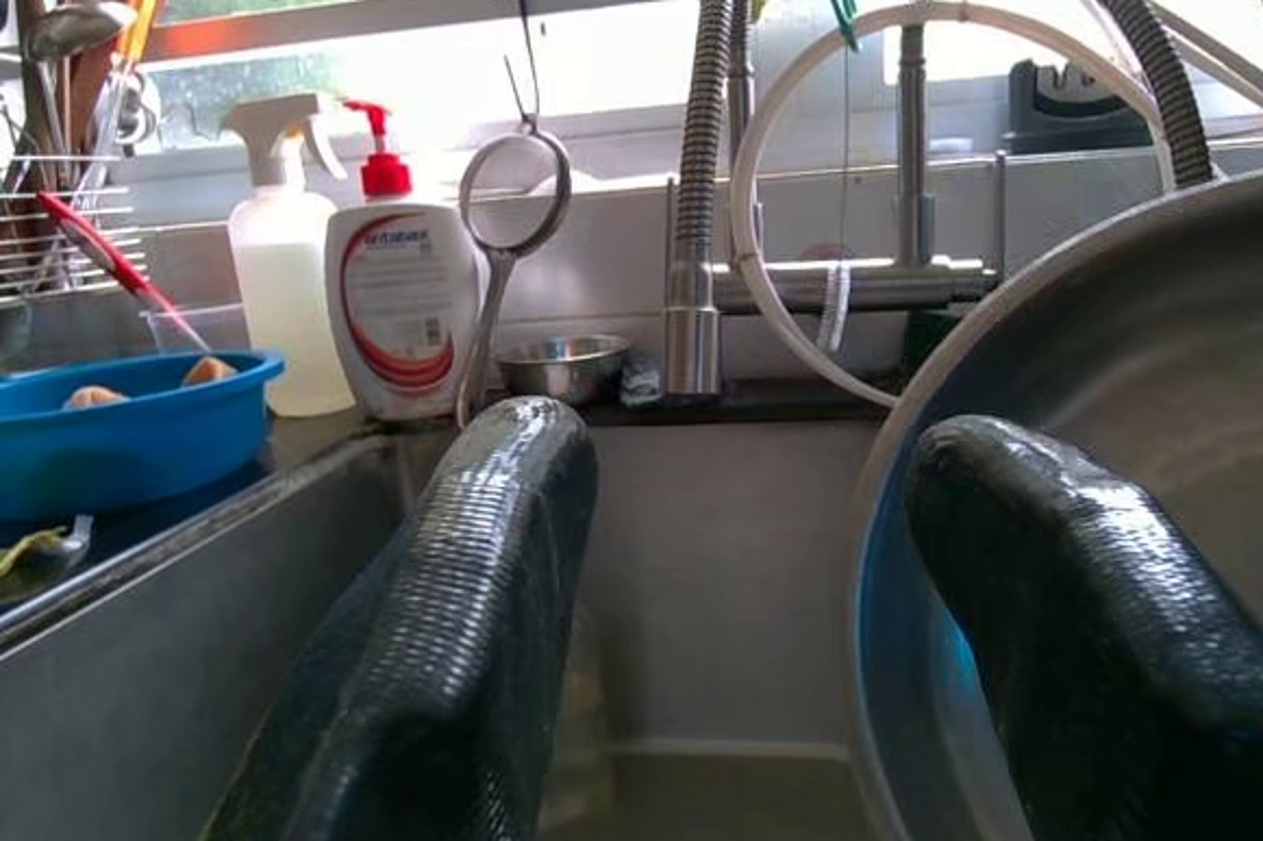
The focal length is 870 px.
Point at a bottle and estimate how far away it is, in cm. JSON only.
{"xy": [403, 266], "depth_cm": 52.6}
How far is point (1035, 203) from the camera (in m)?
0.498
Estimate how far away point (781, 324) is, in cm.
47.9
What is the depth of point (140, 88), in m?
0.599
